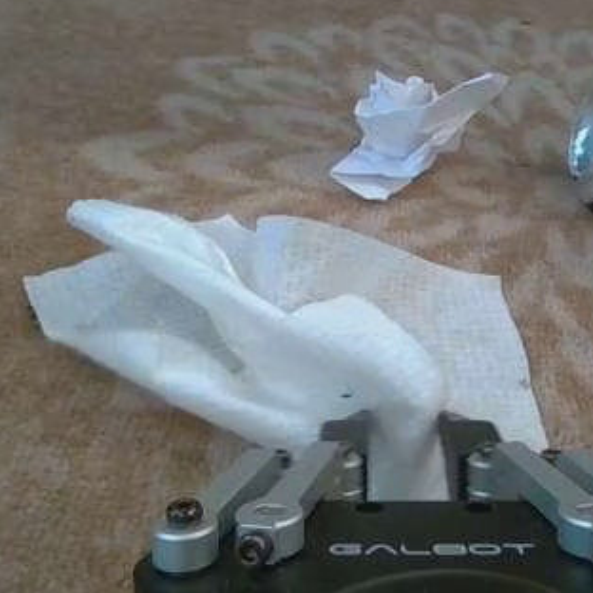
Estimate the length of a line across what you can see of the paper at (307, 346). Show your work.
Actual span: about 17.9 cm
Edge pixels: (62, 269), (540, 420)
Span in the image = sqrt((540 - 62)^2 + (420 - 269)^2) = 501 px
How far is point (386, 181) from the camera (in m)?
0.35
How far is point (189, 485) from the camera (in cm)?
22.2
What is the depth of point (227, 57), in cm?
44.3
